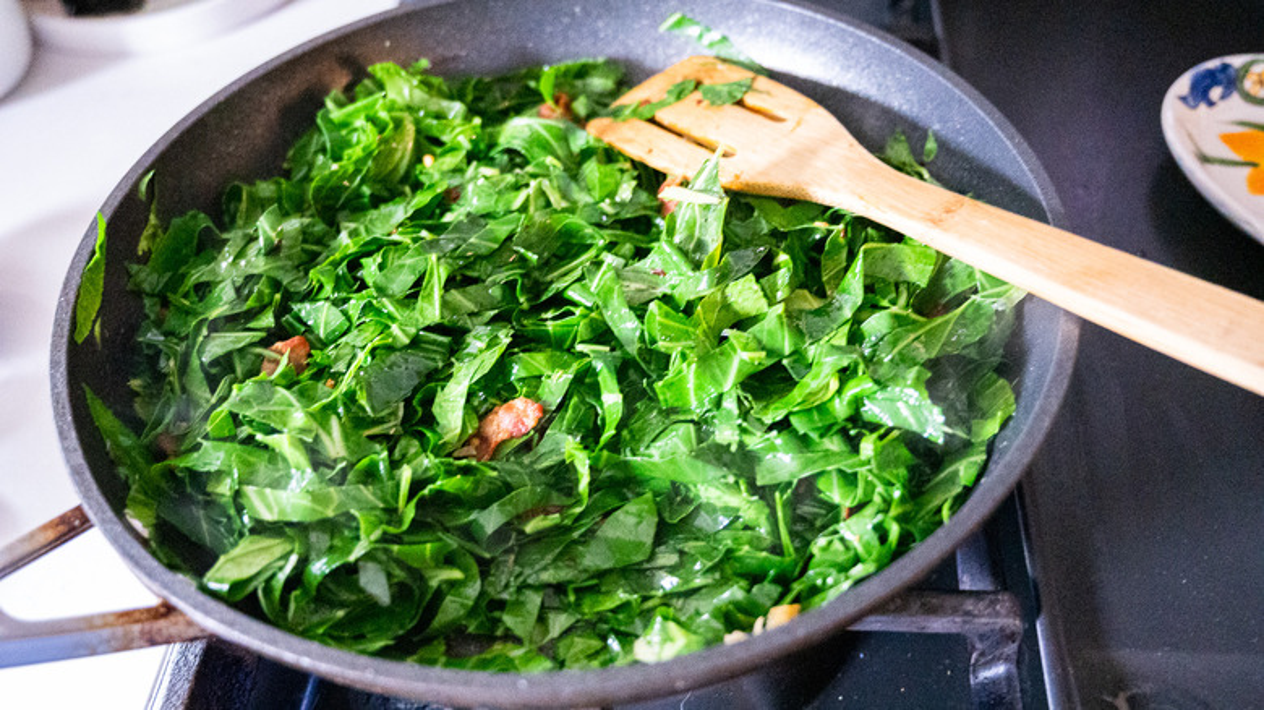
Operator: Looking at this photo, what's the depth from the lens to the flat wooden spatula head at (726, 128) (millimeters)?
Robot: Somewhere near 333mm.
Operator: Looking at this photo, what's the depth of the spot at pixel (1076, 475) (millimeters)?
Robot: Somewhere near 306mm.
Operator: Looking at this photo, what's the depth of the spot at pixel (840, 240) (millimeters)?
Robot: Somewhere near 308mm.
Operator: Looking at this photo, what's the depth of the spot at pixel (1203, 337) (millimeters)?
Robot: Somewhere near 233mm.
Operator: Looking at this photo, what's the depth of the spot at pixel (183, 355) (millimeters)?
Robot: Somewhere near 310mm.
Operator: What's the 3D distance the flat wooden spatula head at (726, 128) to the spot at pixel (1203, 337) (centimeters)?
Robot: I get 14.7cm.
